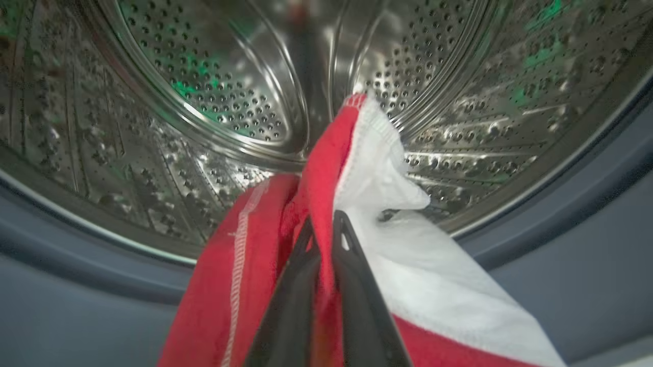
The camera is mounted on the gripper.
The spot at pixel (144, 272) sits 15.0 centimetres from the camera.
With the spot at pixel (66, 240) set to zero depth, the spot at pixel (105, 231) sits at 2.4 centimetres.
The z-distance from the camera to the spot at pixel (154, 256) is 16.1 centimetres.
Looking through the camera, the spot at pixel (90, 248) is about 13.7 centimetres away.
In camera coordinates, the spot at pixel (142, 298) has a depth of 13.9 centimetres.
